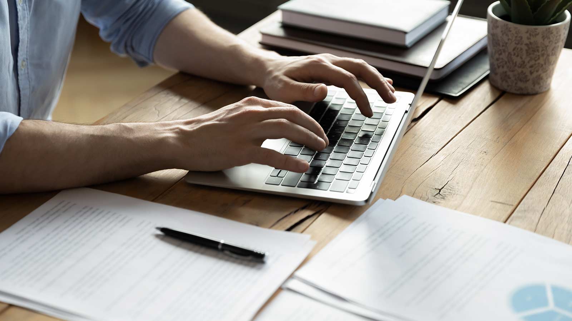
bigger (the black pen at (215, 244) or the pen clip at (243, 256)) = The black pen
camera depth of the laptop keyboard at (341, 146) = 42 inches
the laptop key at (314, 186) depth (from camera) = 39 inches
